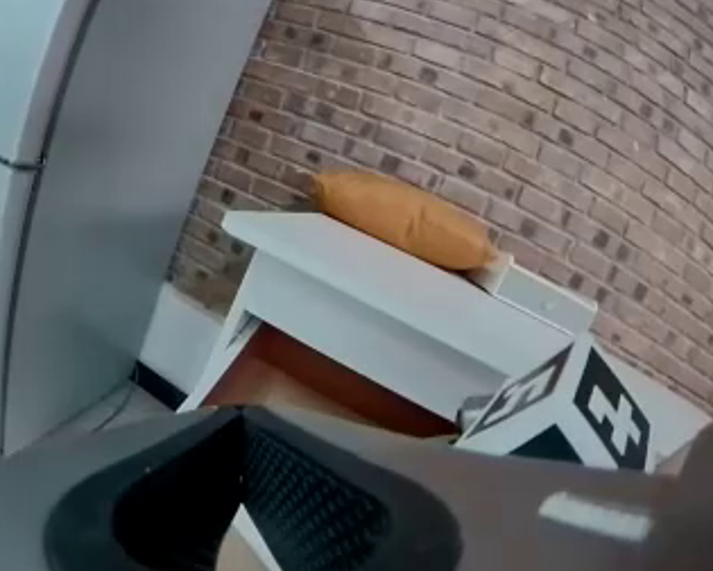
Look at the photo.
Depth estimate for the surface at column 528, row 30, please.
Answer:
71.9 centimetres.
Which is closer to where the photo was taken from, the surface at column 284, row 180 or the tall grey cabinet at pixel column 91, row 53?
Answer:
The tall grey cabinet at pixel column 91, row 53.
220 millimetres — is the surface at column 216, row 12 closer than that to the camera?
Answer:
No.
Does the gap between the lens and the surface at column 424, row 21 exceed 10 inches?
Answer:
Yes.
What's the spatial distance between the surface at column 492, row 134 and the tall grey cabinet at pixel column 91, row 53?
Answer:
82.3 centimetres.
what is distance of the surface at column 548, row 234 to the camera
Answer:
82.5 centimetres.
